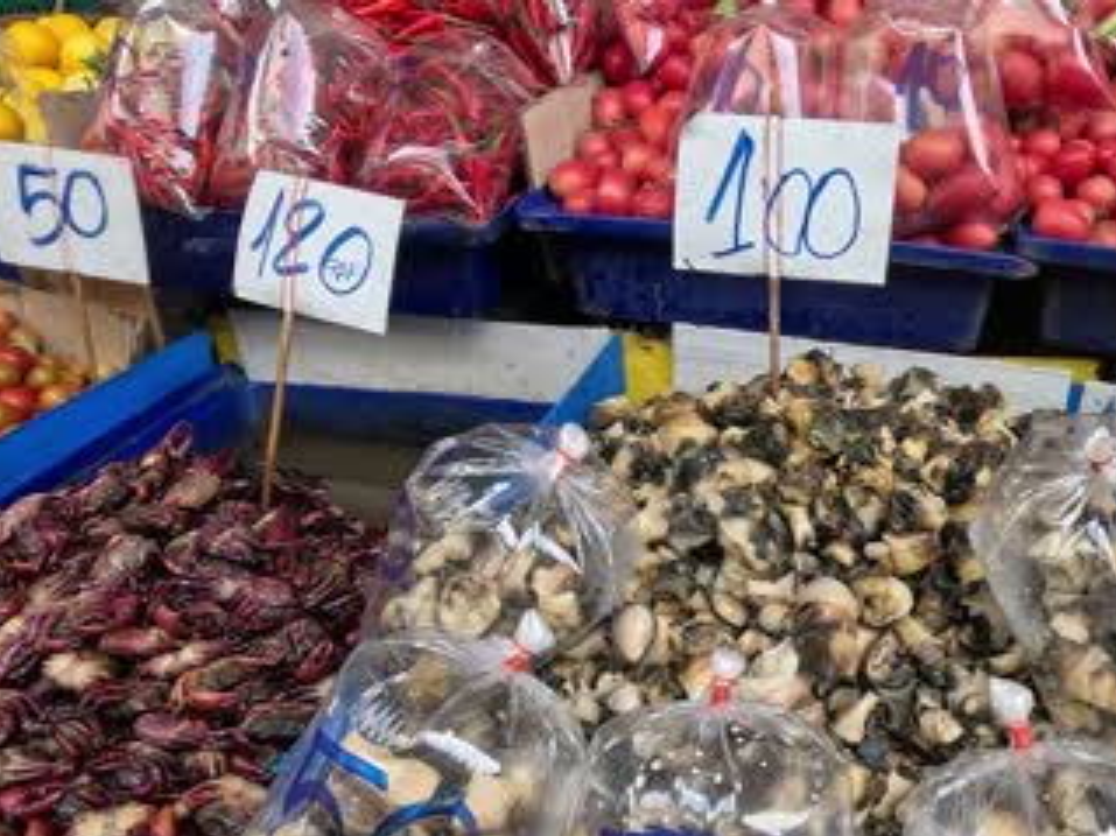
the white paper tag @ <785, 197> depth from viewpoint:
1200 millimetres.
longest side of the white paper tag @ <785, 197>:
154 millimetres.
